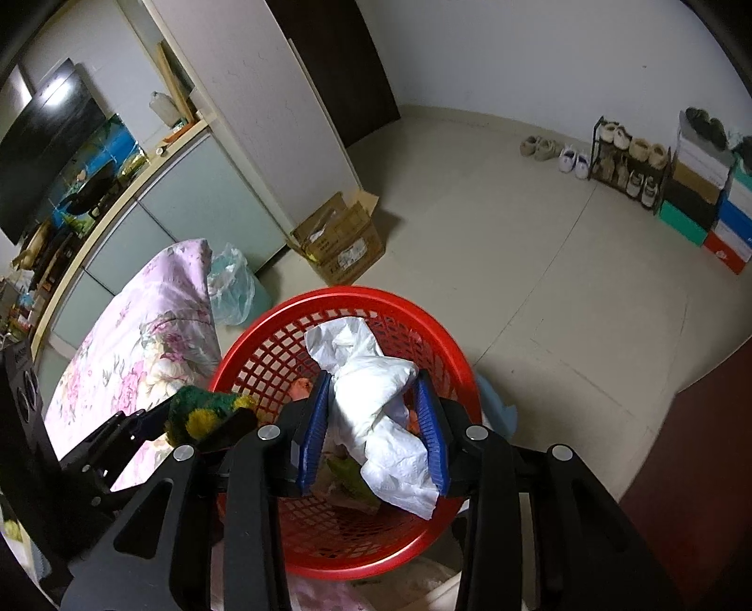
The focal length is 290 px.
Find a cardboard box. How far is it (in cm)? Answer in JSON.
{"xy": [340, 242], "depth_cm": 99.1}
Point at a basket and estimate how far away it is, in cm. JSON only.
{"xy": [327, 542], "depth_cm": 15.9}
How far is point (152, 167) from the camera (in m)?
0.730
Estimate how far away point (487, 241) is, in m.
1.026
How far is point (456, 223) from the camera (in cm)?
112.4
